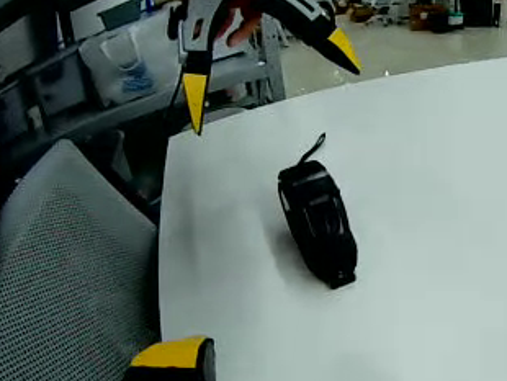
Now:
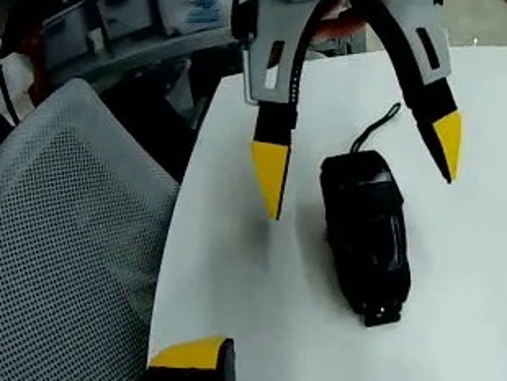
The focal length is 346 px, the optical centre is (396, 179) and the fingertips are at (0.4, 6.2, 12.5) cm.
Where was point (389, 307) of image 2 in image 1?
[345, 270]
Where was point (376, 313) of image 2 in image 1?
[337, 276]
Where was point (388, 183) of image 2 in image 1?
[327, 178]
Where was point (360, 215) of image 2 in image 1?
[310, 199]
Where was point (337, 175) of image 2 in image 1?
[290, 178]
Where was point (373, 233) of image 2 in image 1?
[322, 210]
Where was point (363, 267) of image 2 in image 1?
[322, 239]
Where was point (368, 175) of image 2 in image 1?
[312, 174]
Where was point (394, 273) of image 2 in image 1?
[342, 237]
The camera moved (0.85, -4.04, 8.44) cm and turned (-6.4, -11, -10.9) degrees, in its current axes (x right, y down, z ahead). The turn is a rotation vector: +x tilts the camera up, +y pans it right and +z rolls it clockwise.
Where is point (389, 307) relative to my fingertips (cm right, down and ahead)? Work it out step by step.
Same point in image 1: (345, 270)
Lens distortion: small
With the camera's turn undone = (345, 270) rotated by (6.4, 11, 10.9) degrees = (400, 224)
Disparity in y = 224 - 307 = -83 px
Pixels from centre = 224 - 179 = 45 px
Depth = (focal length * move down - pixels from centre * move ahead) / disparity = (346 * (-4.04) - 45 * 8.44) / (-83) = (-1397.84 - 379.8) / (-83) = -1777.64 / (-83) = 21.4 cm
Right of the camera: about -0.4 cm
Down from the camera: about 8.3 cm
Offset = (right, down, depth) - fingertips = (-0.4, 8.3, 21.4) - (0.4, 6.2, 12.5) = (-0.8, 2.1, 8.9) cm
Between the fingers? no
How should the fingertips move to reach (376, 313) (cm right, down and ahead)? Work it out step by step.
Same point in image 1: (337, 276)
Lens distortion: small
With the camera's turn undone = (337, 276) rotated by (6.4, 11, 10.9) degrees = (391, 228)
Disparity in y = 228 - 313 = -85 px
Pixels from centre = 228 - 179 = 49 px
Depth = (focal length * move down - pixels from centre * move ahead) / disparity = (346 * (-4.04) - 49 * 8.44) / (-85) = (-1397.84 - 413.56) / (-85) = -1811.4 / (-85) = 21.3 cm
Right of the camera: about -1.2 cm
Down from the camera: about 8.7 cm
Offset = (right, down, depth) - fingertips = (-1.2, 8.7, 21.3) - (0.4, 6.2, 12.5) = (-1.6, 2.5, 8.8) cm
Between the fingers? no
